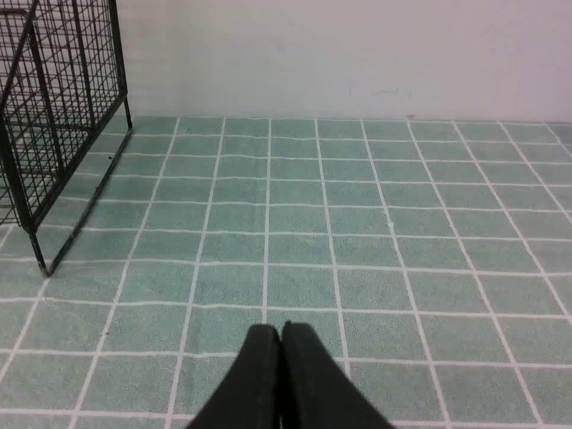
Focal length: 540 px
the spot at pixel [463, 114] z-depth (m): 0.598
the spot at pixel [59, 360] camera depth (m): 0.299
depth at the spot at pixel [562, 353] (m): 0.327
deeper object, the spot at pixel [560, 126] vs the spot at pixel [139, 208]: spot at pixel [560, 126]
